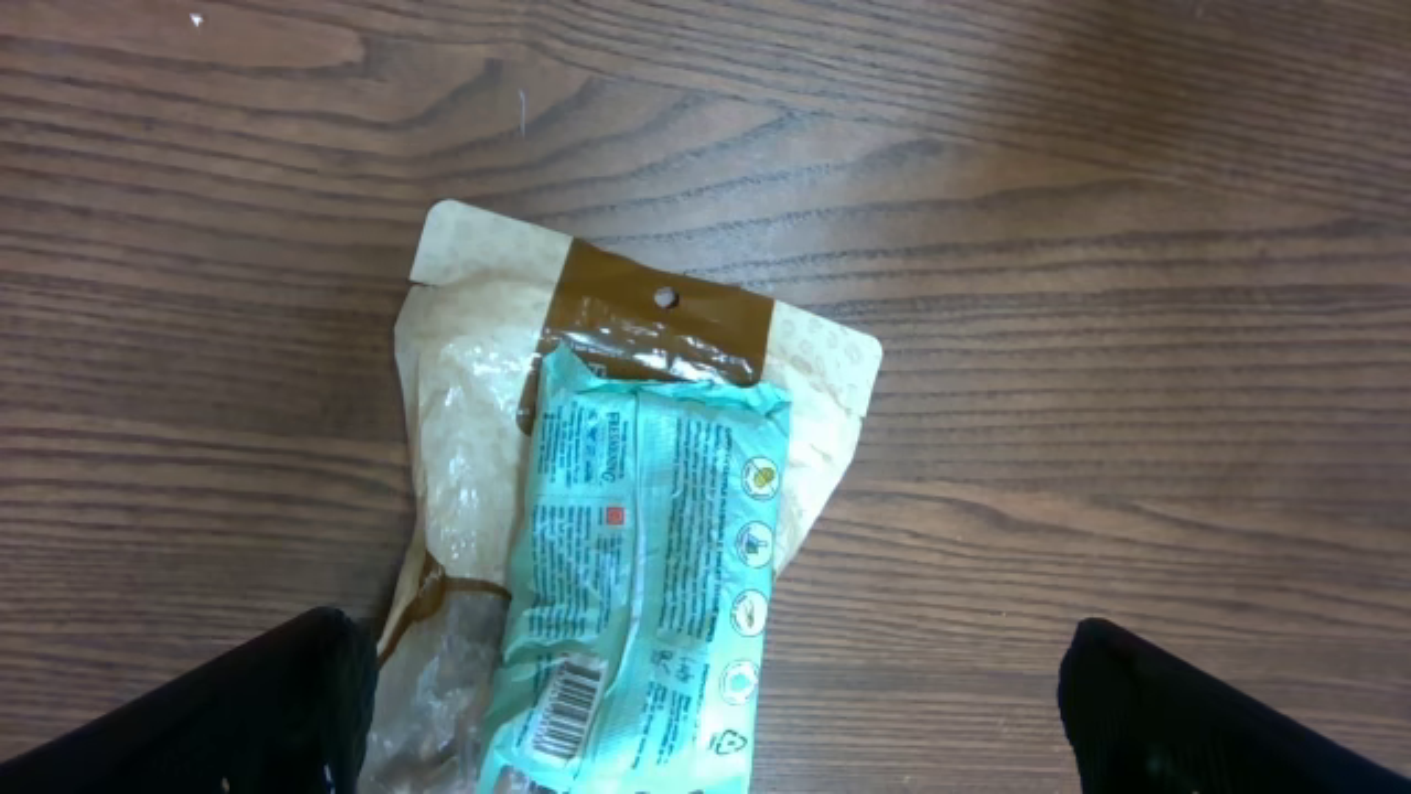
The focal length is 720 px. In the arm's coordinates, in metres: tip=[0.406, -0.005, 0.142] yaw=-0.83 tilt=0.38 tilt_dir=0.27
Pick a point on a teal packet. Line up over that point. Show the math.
Teal packet: pixel (620, 715)
Going straight down, the gripper lands at: (636, 473)
Offset right in the image ~ -0.006 m
Offset up in the image ~ -0.066 m
Image right, in the arm's axes = (cos(yaw), sin(yaw)) = (cos(-0.83), sin(-0.83)) = (0.675, -0.738)
Image up, in the arm's axes = (-sin(yaw), cos(yaw)) = (0.738, 0.675)
Move = offset right * image right + offset up * image up = -0.006 * (0.675, -0.738) + (-0.066) * (0.738, 0.675) = (-0.053, -0.040) m
Target = tip + move = (0.406, -0.005) + (-0.053, -0.040) = (0.353, -0.045) m
Distance to move = sqrt((-0.053)**2 + (-0.040)**2) = 0.066 m
Lined up before the move (within 0.02 m)? 0.066 >= 0.02, so no
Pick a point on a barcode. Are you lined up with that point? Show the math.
Barcode: pixel (569, 698)
Going straight down, the gripper lands at: (636, 473)
Offset right in the image ~ -0.019 m
Offset up in the image ~ -0.061 m
Image right, in the arm's axes = (cos(yaw), sin(yaw)) = (cos(-0.83), sin(-0.83)) = (0.675, -0.738)
Image up, in the arm's axes = (-sin(yaw), cos(yaw)) = (0.738, 0.675)
Move = offset right * image right + offset up * image up = -0.019 * (0.675, -0.738) + (-0.061) * (0.738, 0.675) = (-0.058, -0.027) m
Target = tip + move = (0.406, -0.005) + (-0.058, -0.027) = (0.348, -0.032) m
Distance to move = sqrt((-0.058)**2 + (-0.027)**2) = 0.064 m
Lined up (within 0.02 m)? 0.064 >= 0.02, so no
